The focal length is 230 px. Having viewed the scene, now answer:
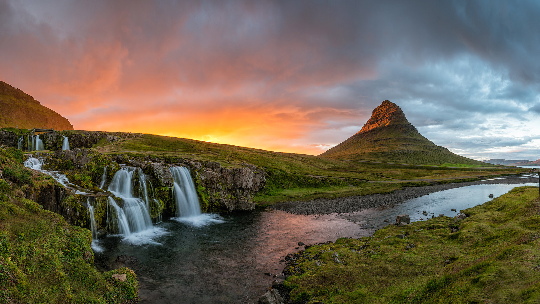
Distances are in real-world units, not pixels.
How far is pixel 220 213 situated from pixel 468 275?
135 feet

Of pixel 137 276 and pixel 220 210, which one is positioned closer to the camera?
pixel 137 276

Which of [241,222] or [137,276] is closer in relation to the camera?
[137,276]

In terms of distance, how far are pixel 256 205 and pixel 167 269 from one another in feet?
112

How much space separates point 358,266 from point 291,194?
50041 mm

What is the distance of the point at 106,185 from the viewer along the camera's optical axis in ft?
119

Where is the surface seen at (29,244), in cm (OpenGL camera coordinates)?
(-1409, -538, -1319)

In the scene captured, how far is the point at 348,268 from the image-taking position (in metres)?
18.6

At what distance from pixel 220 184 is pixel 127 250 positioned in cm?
2557

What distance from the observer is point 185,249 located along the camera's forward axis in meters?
26.8

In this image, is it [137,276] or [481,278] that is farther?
[137,276]

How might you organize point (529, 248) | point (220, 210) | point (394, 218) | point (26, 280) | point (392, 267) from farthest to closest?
point (220, 210) > point (394, 218) > point (392, 267) > point (529, 248) > point (26, 280)

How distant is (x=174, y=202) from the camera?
1663 inches

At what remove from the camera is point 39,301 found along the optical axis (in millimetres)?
10805

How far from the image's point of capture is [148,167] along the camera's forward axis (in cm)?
4181

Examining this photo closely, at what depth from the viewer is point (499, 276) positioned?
1099 centimetres

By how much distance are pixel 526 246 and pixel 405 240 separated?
441 inches

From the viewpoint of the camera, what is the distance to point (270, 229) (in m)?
35.1

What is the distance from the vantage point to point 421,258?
18828 mm

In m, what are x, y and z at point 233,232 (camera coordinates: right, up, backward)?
(-5.46, -12.11, -34.03)

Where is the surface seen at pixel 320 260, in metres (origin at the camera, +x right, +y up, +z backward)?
(4.74, -10.13, -21.05)

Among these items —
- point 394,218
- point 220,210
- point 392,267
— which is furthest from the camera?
point 220,210

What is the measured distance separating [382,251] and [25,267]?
2567 centimetres
